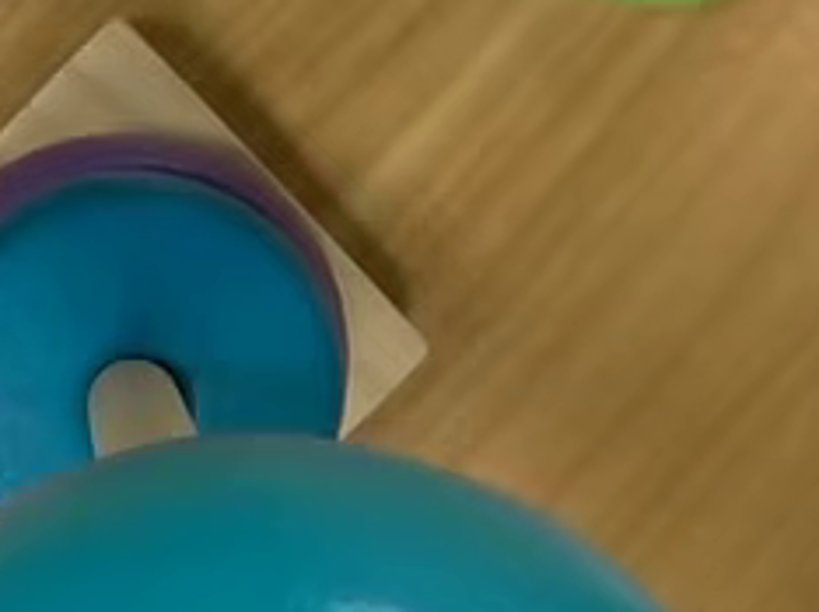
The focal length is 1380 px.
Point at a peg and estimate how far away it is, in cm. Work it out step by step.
Pixel: (141, 407)
Edges: (89, 415), (181, 392)
Size in pixels = sqrt((181 - 89)^2 + (415 - 392)^2) = 95 px
Actual size: about 1.4 cm
Distance from the camera = focal length * actual size / size in pixels = 1380 * 1.4 / 95 = 20.3 cm
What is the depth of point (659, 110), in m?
0.273
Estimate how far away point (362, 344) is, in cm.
25.7
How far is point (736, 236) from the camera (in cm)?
28.3
